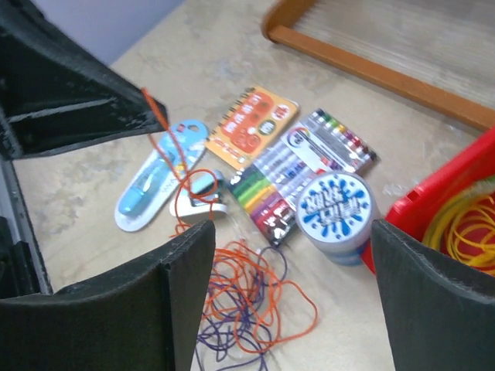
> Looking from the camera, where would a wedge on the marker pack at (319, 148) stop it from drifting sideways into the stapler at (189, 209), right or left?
left
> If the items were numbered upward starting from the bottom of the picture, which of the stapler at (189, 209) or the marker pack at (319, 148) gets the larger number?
the marker pack
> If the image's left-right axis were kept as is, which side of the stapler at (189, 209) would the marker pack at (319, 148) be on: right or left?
right
